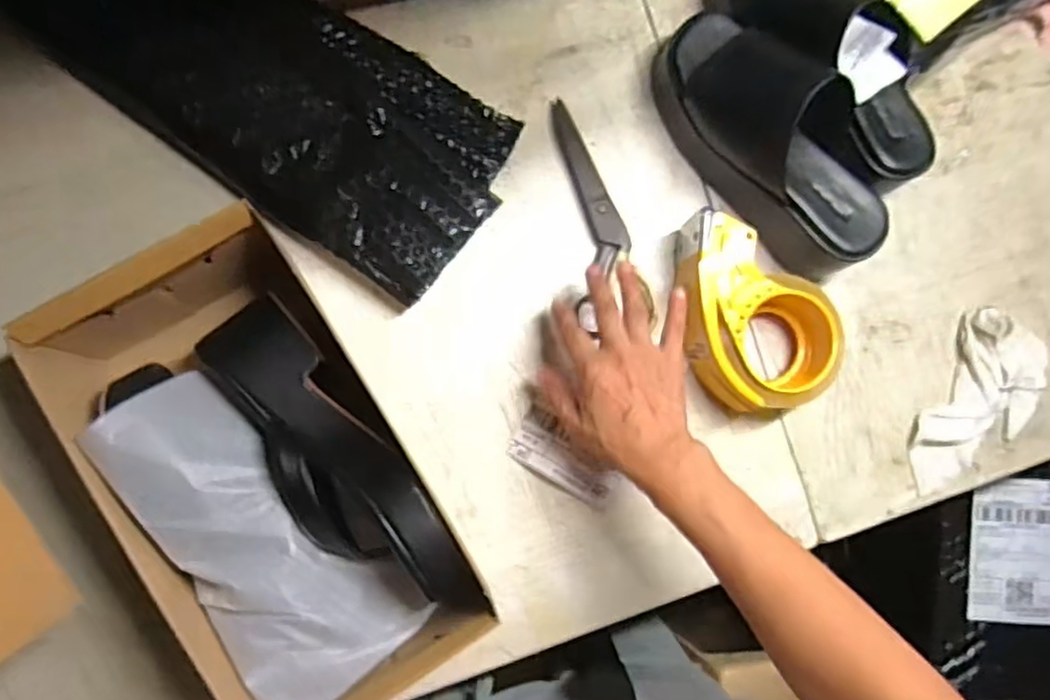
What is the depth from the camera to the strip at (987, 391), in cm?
56.3
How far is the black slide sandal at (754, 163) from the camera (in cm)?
51.1
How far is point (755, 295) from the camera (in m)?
0.50
